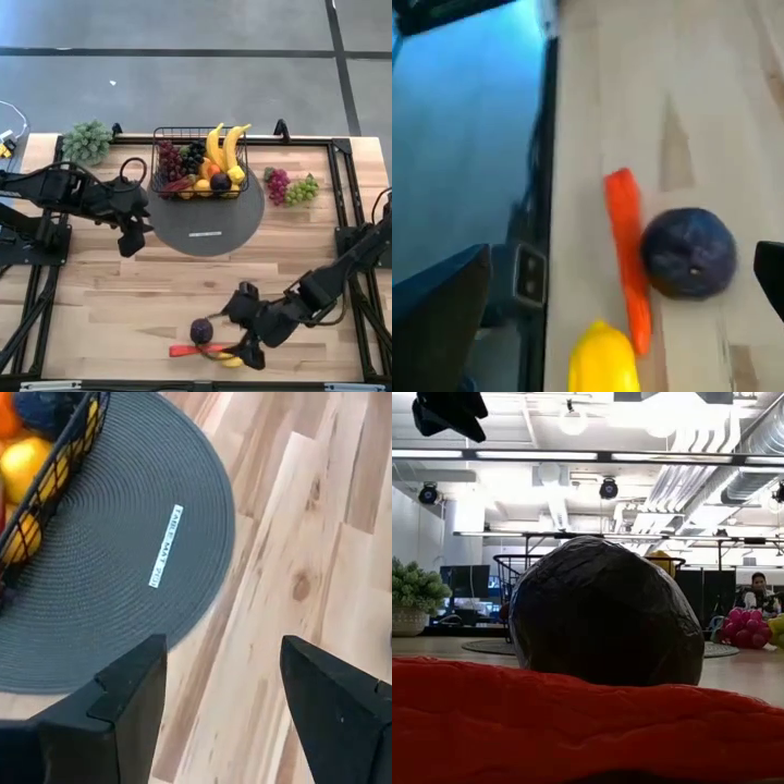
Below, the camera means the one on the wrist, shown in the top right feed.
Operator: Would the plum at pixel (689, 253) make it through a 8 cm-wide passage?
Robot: Yes.
